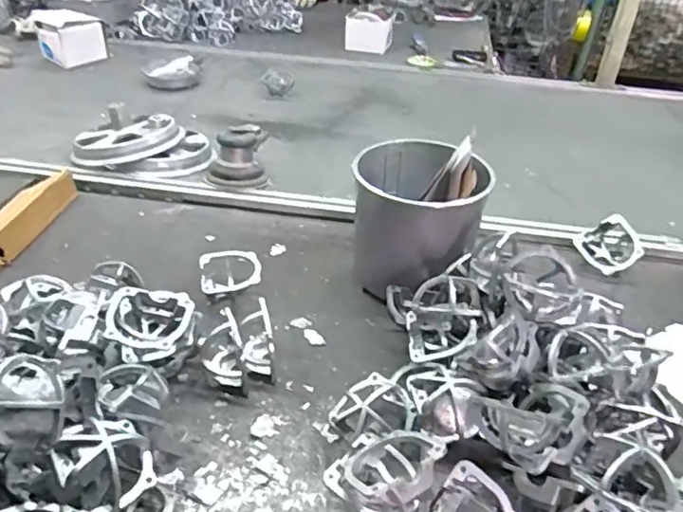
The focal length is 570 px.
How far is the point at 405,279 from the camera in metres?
0.757

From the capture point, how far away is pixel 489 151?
118.0cm

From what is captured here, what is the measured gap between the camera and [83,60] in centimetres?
158.7

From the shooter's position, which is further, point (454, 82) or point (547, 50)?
point (547, 50)

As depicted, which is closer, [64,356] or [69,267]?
[64,356]

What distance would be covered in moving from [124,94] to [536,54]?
192.0cm

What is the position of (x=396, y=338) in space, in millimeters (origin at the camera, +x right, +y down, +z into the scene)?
(71, 107, 743)

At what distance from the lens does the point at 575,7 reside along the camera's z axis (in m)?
2.242

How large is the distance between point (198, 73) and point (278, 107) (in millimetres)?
281

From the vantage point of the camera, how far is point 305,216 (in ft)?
3.239

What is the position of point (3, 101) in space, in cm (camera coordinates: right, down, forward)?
(-76.9, -35.1, 129.7)

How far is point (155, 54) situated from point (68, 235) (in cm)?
90.4

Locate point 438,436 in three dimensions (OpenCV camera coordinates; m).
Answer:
(0.097, 0.180, 0.568)

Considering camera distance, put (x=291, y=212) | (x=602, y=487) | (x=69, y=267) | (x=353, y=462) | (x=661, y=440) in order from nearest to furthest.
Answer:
(x=602, y=487)
(x=353, y=462)
(x=661, y=440)
(x=69, y=267)
(x=291, y=212)

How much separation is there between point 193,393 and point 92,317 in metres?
0.140

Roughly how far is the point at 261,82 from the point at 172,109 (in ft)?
0.831

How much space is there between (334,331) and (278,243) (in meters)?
0.217

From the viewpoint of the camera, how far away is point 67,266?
2.776ft

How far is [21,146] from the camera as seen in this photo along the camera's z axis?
1.161 metres

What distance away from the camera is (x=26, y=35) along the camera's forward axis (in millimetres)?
1695

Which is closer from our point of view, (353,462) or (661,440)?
(353,462)

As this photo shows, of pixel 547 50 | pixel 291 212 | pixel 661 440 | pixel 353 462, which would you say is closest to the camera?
pixel 353 462

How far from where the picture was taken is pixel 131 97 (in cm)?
139.8
